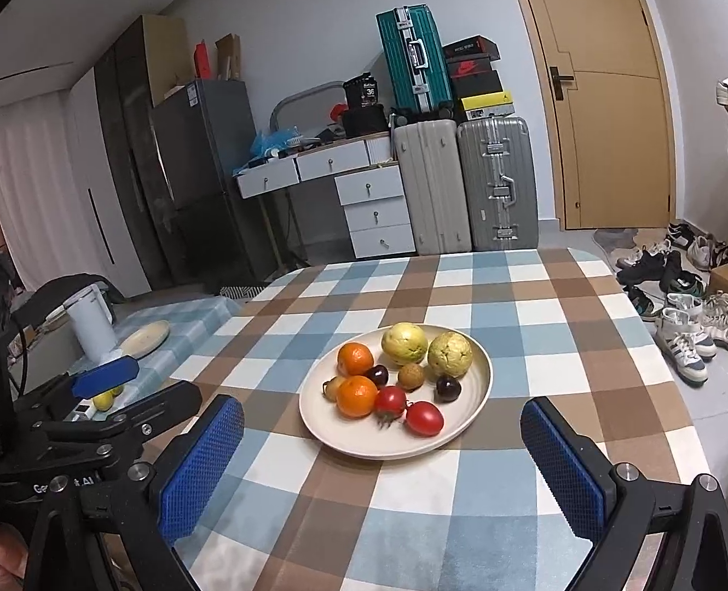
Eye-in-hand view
* **distance from camera to the spot at (425, 113):** 1.48 m.
* **distance camera to the spot at (601, 198):** 1.75 m.
* **the spot at (300, 131) or the spot at (516, 100) farther away:** The spot at (300, 131).
* **nearest pick (the spot at (540, 233), the spot at (487, 310)):** The spot at (487, 310).
* **measured depth of the spot at (456, 126):** 1.50 m.
